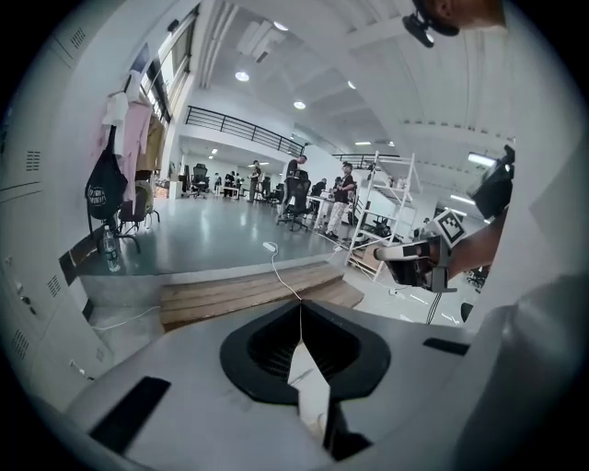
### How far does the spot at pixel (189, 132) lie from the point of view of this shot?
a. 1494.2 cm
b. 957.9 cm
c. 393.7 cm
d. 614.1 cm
c. 393.7 cm

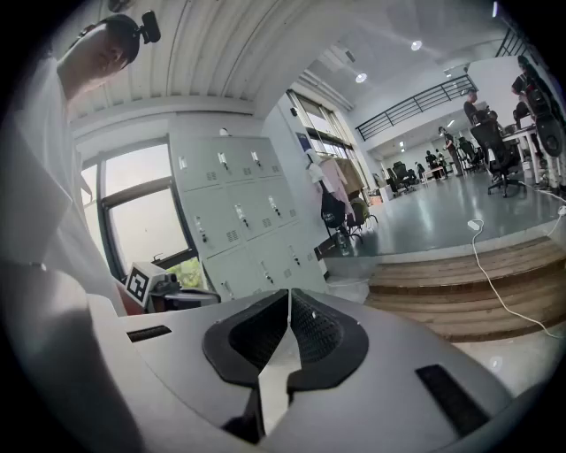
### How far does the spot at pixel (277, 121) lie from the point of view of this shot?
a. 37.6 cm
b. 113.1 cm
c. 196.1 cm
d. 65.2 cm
c. 196.1 cm

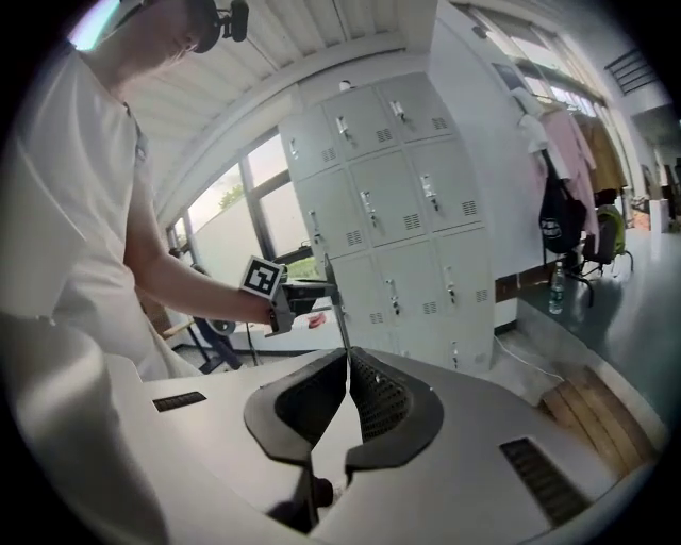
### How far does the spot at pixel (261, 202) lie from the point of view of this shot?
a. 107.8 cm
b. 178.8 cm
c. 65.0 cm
b. 178.8 cm

